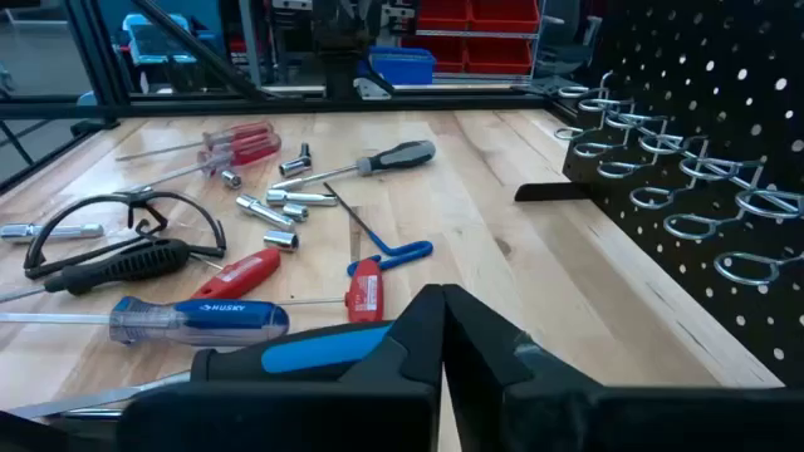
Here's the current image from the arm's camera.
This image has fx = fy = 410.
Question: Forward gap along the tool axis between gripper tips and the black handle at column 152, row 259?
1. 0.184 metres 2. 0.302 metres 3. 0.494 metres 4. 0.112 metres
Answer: 1

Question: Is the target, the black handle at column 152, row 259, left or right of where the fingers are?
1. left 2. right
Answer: 1

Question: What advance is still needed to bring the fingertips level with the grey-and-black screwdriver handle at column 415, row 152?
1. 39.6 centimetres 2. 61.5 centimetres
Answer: 1

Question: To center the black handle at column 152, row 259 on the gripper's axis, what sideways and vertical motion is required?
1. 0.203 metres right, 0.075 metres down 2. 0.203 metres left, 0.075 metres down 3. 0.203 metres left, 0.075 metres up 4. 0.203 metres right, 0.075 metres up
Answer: 2

